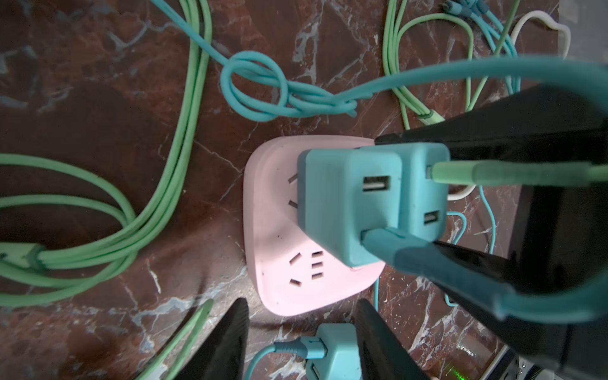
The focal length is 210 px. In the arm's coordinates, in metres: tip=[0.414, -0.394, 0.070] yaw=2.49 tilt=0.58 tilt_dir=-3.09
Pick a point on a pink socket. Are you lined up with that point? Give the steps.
Pink socket: pixel (276, 237)
Spot straight below the gripper: (279, 283)
Offset right in the picture ≈ -0.002 m
Offset up in the picture ≈ 0.025 m
Picture right, in the arm's axes = (cos(yaw), sin(yaw)) = (cos(2.49), sin(2.49)) = (-0.795, 0.606)
Picture up, in the arm's axes = (-sin(yaw), cos(yaw)) = (-0.606, -0.795)
Move = offset right · picture right + offset up · picture up = -0.002 · (-0.795, 0.606) + 0.025 · (-0.606, -0.795) = (-0.014, -0.021) m
Goal = tip + move = (0.414, -0.394) + (-0.014, -0.021) = (0.400, -0.415) m
Distance to move = √((-0.014)² + (-0.021)²) = 0.025 m
Lined up (within 0.02 m)? 0.025 ≥ 0.02, so no
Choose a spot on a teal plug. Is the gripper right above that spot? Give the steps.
Teal plug: pixel (348, 203)
Spot straight below the gripper: (279, 283)
Offset right in the picture ≈ 0.008 m
Offset up in the picture ≈ 0.047 m
Picture right, in the arm's axes = (cos(yaw), sin(yaw)) = (cos(2.49), sin(2.49)) = (-0.795, 0.606)
Picture up, in the arm's axes = (-sin(yaw), cos(yaw)) = (-0.606, -0.795)
Move = offset right · picture right + offset up · picture up = 0.008 · (-0.795, 0.606) + 0.047 · (-0.606, -0.795) = (-0.035, -0.033) m
Goal = tip + move = (0.414, -0.394) + (-0.035, -0.033) = (0.379, -0.427) m
Distance to move = √((-0.035)² + (-0.033)²) = 0.048 m
Lined up (within 0.02 m)? 0.048 ≥ 0.02, so no
